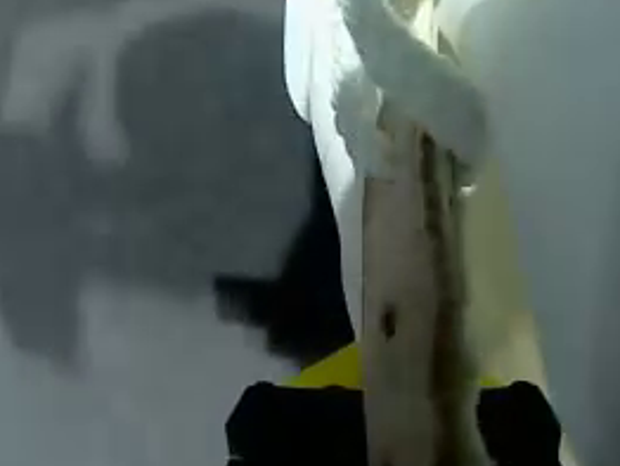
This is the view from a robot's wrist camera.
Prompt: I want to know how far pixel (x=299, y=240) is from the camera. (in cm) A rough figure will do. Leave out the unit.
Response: 17

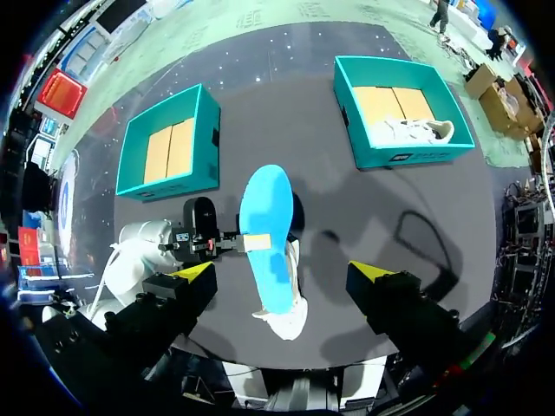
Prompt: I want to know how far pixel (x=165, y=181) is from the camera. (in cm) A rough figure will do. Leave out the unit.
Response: 41

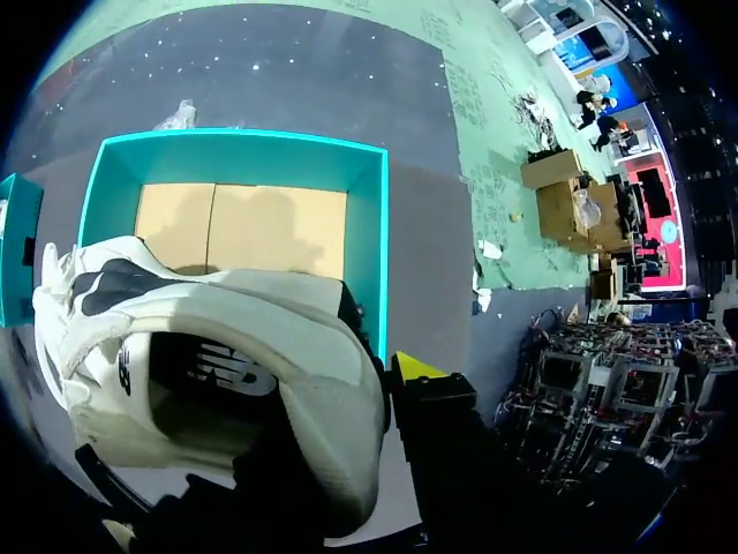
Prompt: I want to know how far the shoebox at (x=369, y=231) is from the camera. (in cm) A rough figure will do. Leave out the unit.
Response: 28

